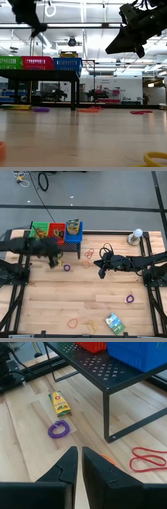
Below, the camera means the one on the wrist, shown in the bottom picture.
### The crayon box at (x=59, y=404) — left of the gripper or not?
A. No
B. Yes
B

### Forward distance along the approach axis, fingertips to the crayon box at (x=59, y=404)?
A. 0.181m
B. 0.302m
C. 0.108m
B

